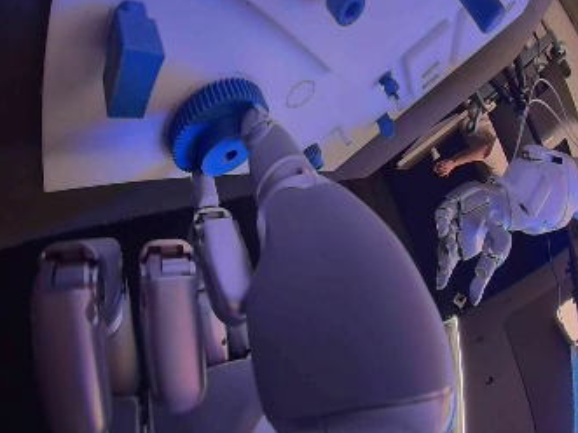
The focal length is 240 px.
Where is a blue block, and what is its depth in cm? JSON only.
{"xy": [135, 53], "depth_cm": 4.8}
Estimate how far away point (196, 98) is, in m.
0.103
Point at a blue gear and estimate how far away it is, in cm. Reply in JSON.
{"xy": [205, 133], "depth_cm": 11.4}
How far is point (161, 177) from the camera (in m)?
0.149
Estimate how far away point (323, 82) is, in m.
0.152
